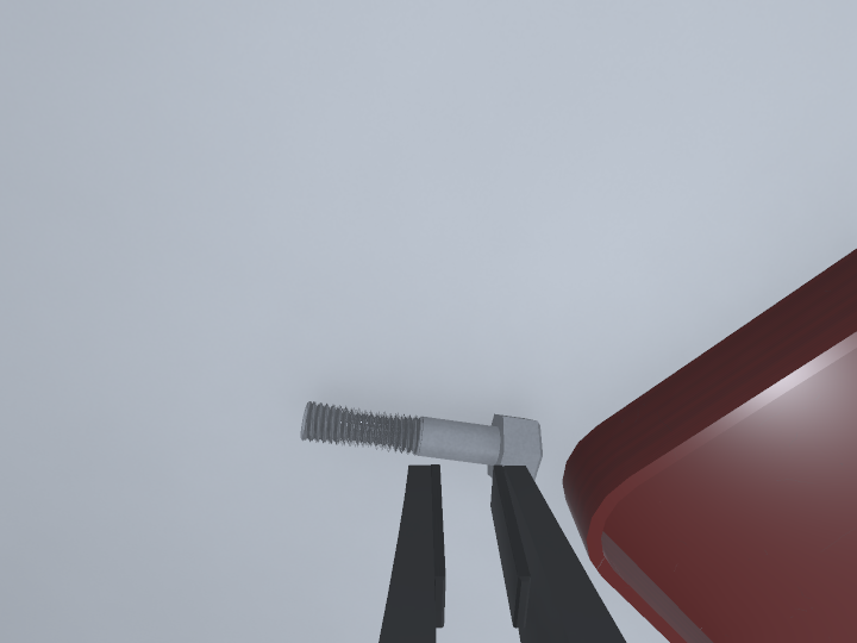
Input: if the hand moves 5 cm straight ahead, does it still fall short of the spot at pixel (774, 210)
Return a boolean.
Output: false
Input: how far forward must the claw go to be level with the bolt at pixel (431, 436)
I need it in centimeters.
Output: 1 cm.
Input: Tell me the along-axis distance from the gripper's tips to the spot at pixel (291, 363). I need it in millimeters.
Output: Around 22 mm forward.
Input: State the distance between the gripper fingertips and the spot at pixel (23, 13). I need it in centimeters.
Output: Something like 13 cm.
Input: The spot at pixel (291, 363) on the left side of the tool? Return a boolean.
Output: true
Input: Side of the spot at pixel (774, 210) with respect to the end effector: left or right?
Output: For the spot at pixel (774, 210), it's right.
